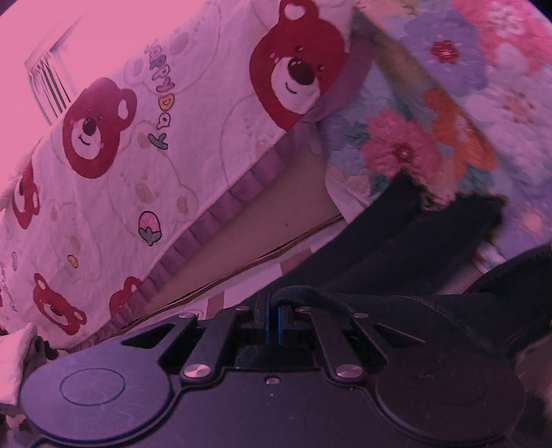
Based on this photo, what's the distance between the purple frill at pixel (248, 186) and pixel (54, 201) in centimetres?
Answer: Around 52.2 centimetres
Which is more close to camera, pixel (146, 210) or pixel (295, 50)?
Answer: Pixel (295, 50)
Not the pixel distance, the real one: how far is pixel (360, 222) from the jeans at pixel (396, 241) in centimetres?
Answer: Around 9.3 centimetres
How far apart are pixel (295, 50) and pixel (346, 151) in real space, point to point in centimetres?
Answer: Around 19.3 centimetres
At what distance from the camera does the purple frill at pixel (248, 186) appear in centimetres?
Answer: Around 44.5 centimetres
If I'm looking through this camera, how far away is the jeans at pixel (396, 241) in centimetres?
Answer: Around 33.8 centimetres
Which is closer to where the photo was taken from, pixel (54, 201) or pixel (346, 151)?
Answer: Pixel (346, 151)
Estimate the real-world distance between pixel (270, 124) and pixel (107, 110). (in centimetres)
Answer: Around 33.6 centimetres
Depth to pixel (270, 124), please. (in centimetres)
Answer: Around 39.3 centimetres
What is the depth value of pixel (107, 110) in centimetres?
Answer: Around 39.8 centimetres
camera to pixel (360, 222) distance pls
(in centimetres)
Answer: Around 42.0 centimetres
